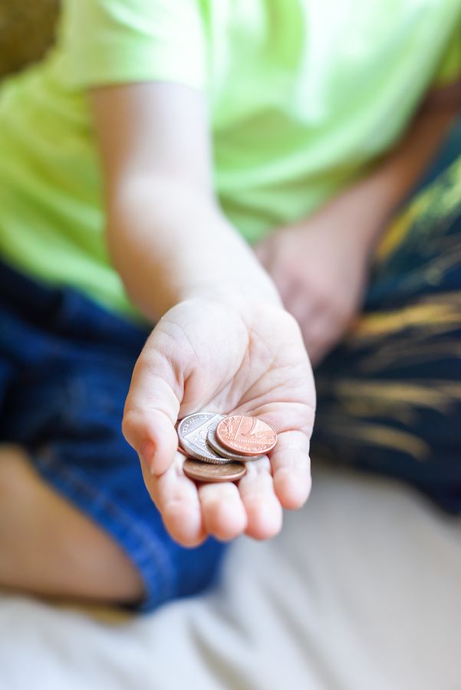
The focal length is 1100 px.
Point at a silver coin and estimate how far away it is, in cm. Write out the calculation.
Pixel: (225, 450)
Endpoints: (207, 435), (258, 459)
Size in pixels = sqrt((258 - 207)^2 + (459 - 435)^2) = 56 px
Real size ≈ 1.9 cm
Distance from the camera = focal length * real size / size in pixels = 1100 * 1.9 / 56 = 37.3 cm
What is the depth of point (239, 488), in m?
0.349
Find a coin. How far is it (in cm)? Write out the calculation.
Pixel: (213, 471)
Endpoints: (183, 470), (245, 472)
Size in pixels = sqrt((245 - 183)^2 + (472 - 470)^2) = 62 px
Real size ≈ 2.0 cm
Distance from the camera = focal length * real size / size in pixels = 1100 * 2.0 / 62 = 35.5 cm
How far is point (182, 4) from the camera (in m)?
0.499
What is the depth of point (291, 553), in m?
0.511
